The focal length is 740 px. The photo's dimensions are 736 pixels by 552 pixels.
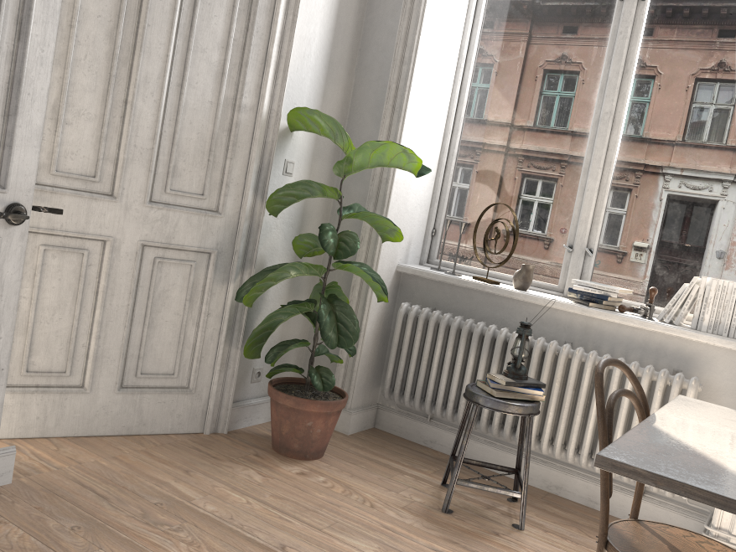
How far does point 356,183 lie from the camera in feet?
13.2

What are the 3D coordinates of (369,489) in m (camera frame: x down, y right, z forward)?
(0.94, 0.00, 3.30)

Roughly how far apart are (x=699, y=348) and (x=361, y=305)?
165 centimetres

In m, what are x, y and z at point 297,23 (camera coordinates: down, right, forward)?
(-1.19, -0.33, 3.48)

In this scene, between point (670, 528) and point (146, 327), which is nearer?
point (670, 528)

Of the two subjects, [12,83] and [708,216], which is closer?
[12,83]

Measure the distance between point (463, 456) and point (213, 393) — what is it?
1.23m

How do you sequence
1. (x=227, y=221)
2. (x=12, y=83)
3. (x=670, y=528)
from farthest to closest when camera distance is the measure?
(x=227, y=221) → (x=12, y=83) → (x=670, y=528)

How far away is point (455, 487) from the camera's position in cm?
354

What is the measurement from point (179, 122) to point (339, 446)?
178cm

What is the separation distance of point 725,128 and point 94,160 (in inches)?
114

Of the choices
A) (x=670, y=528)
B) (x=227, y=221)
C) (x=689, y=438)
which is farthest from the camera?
(x=227, y=221)

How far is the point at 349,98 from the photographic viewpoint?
4044 mm

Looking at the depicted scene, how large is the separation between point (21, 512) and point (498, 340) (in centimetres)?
222

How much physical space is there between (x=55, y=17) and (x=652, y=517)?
325 cm

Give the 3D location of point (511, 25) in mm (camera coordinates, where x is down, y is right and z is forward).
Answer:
(-1386, 794, 4106)

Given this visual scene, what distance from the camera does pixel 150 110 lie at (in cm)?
318

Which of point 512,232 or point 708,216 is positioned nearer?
point 708,216

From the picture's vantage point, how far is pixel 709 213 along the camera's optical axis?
3580 mm

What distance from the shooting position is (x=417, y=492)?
11.1 ft

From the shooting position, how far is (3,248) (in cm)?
254

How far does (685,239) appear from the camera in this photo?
3.64m

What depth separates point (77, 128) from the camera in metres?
3.05
